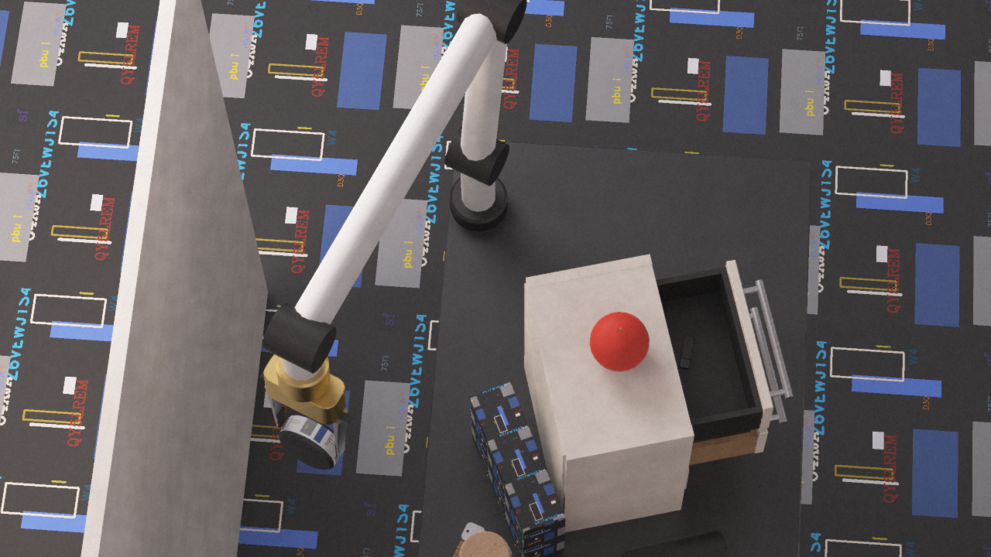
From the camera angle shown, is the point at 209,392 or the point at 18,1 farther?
the point at 18,1

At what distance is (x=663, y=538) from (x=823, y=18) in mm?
1390

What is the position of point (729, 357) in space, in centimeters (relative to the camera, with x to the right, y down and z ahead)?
(31.0, 10.4, 348.5)

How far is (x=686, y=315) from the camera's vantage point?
3.509 metres

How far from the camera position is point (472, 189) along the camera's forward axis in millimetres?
3700

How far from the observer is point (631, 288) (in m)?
3.424

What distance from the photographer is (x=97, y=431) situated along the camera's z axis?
14.387ft

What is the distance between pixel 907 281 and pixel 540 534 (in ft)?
4.037

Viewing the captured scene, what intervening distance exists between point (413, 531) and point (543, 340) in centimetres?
99.5

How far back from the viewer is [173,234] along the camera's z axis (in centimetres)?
344.5

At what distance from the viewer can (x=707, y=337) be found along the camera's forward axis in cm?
349.6

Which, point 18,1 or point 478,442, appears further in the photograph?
point 18,1

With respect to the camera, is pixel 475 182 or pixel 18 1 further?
pixel 18 1

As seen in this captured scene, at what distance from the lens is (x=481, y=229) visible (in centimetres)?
378.0

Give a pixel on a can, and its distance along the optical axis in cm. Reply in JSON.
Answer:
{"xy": [309, 442], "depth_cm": 346.1}

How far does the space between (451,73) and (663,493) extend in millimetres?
657

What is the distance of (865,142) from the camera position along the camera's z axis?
15.027 ft

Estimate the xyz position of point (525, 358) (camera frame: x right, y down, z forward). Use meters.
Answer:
(0.041, 0.111, 3.659)
